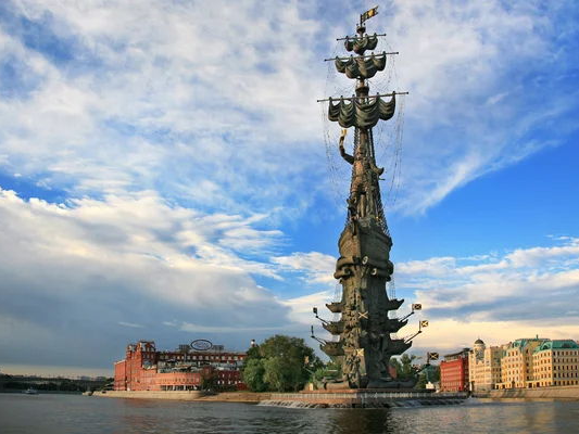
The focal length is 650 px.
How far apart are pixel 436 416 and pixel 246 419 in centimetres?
1916

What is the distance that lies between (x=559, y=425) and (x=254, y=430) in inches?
942

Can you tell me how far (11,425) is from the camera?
180 feet

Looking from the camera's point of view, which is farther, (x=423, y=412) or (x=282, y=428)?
(x=423, y=412)

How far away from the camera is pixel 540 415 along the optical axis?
2600 inches

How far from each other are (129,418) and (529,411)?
44268 mm

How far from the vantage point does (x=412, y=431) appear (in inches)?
1868

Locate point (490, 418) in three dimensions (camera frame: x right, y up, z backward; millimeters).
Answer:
(19421, -19480, -62737)

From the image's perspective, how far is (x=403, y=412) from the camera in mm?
70551

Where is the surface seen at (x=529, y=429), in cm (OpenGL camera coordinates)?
(1787, -1581, -4832)

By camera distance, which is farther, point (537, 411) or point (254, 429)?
point (537, 411)

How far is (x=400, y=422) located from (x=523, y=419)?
12.4 metres

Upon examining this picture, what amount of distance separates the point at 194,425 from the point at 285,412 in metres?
20.4

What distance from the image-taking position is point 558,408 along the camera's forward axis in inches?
3123

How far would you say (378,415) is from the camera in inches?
2622

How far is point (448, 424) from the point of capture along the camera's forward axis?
5418 cm

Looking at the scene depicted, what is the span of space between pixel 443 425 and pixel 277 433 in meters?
14.9

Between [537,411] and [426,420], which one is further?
[537,411]

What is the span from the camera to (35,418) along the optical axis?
68761mm

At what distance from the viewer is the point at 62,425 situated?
57.8 m

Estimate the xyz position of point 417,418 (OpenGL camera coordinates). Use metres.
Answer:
(12.16, -19.12, -61.55)
